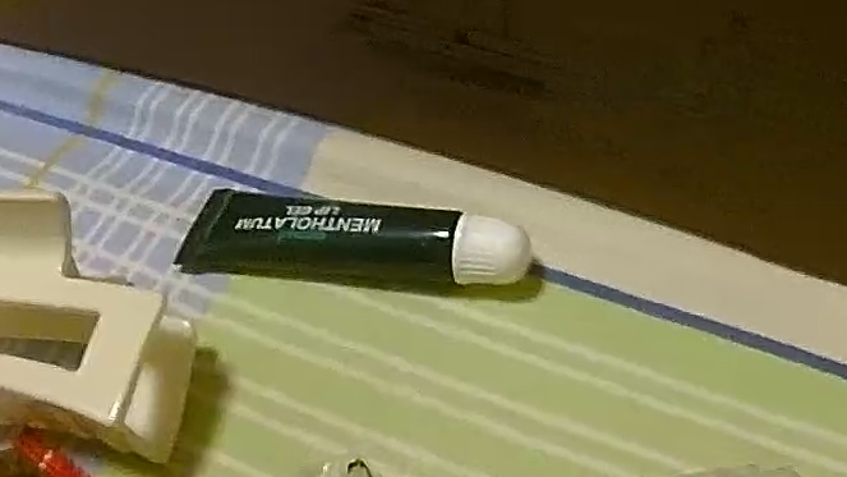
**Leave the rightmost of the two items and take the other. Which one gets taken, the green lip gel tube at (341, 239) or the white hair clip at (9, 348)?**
the white hair clip

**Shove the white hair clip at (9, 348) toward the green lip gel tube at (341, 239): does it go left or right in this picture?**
right

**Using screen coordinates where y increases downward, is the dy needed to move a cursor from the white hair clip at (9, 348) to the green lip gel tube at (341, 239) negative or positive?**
negative

